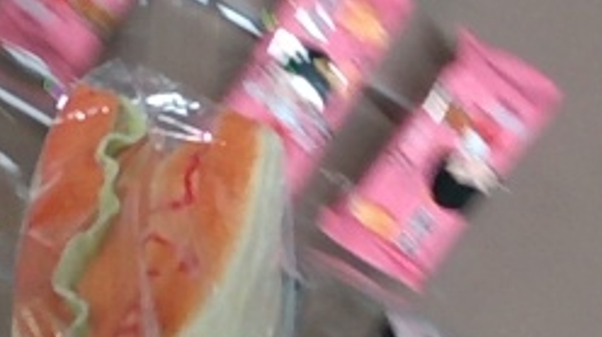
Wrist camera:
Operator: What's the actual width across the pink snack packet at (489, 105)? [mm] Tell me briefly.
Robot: 50 millimetres
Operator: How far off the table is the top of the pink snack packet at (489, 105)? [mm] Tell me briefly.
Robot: Its top is 69 millimetres up.
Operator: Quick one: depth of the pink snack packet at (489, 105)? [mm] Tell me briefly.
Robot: Maybe 436 millimetres.
